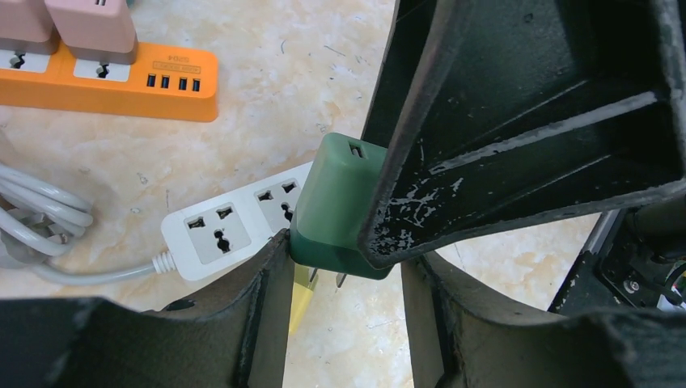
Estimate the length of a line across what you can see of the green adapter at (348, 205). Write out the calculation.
Real size ≈ 4.8 cm
Edges: (336, 272), (361, 141)
Size in the image = √((361 - 336)² + (272 - 141)²) = 133 px
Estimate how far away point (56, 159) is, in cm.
24.6
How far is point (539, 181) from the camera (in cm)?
8.7
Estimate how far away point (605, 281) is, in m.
0.348
